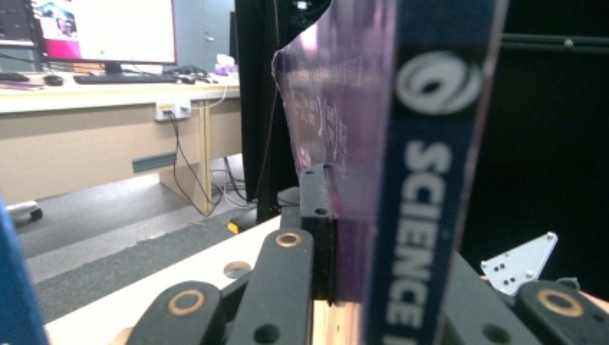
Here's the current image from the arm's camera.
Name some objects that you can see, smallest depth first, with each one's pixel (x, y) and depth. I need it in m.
- black keyboard: [7, 76]; 1.265 m
- black computer mouse: [53, 79]; 1.281 m
- black keyboard: [84, 79]; 1.396 m
- black curtain: [263, 28]; 1.460 m
- white power outlet box: [167, 109]; 1.483 m
- computer monitor: [112, 33]; 1.538 m

